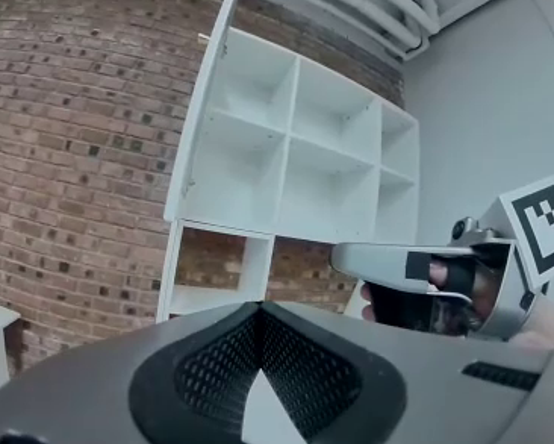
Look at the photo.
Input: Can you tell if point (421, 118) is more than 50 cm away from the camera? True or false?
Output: True.
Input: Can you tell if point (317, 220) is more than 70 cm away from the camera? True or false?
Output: True.
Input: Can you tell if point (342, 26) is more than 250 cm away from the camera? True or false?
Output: False.
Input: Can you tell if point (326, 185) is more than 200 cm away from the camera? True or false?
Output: False.
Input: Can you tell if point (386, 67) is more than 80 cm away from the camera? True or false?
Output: True.
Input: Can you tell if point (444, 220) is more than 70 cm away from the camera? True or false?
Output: True.
